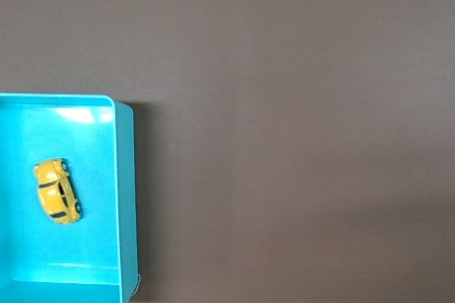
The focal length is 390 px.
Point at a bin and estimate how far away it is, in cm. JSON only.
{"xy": [125, 198], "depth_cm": 56.9}
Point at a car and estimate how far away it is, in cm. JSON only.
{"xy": [58, 192], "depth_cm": 59.4}
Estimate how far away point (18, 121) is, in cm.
61.2
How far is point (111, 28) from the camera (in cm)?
58.3
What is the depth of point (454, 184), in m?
0.617
